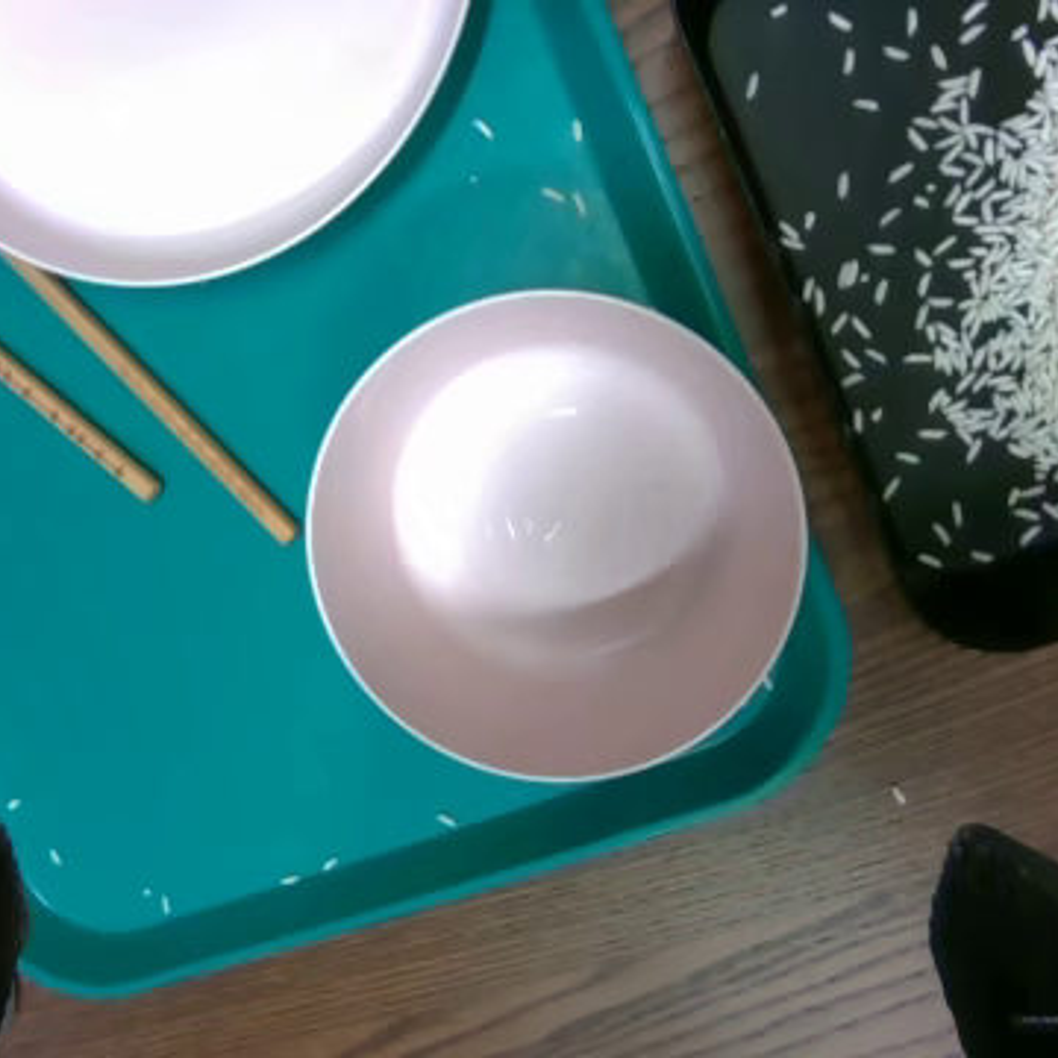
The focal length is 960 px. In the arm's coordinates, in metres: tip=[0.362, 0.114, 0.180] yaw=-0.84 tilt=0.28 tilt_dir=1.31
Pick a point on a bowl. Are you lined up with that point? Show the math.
Bowl: pixel (556, 527)
Spot straight below the gripper: (578, 524)
Error right in the image ≈ -0.006 m
Error up in the image ≈ -0.002 m
Image right, in the arm's axes = (cos(yaw), sin(yaw)) = (cos(-0.84), sin(-0.84)) = (0.667, -0.745)
Image up, in the arm's axes = (-sin(yaw), cos(yaw)) = (0.745, 0.667)
Move = error right × image right + error up × image up = -0.006 × (0.667, -0.745) + (-0.002) × (0.745, 0.667) = (-0.005, 0.003) m
Target = tip + move = (0.362, 0.114) + (-0.005, 0.003) = (0.357, 0.117) m
Distance to move = √((-0.005)² + 0.003²) = 0.006 m
Lined up (within 0.02 m)? 0.006 < 0.02, so yes
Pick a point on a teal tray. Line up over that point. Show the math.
Teal tray: pixel (74, 633)
Spot straight below the gripper: (578, 524)
Error right in the image ≈ -0.164 m
Error up in the image ≈ -0.044 m
Image right, in the arm's axes = (cos(yaw), sin(yaw)) = (cos(-0.84), sin(-0.84)) = (0.667, -0.745)
Image up, in the arm's axes = (-sin(yaw), cos(yaw)) = (0.745, 0.667)
Move = error right × image right + error up × image up = -0.164 × (0.667, -0.745) + (-0.044) × (0.745, 0.667) = (-0.142, 0.093) m
Target = tip + move = (0.362, 0.114) + (-0.142, 0.093) = (0.220, 0.207) m
Distance to move = √((-0.142)² + 0.093²) = 0.170 m
Lined up already (within 0.02 m)? 0.170 ≥ 0.02, so no
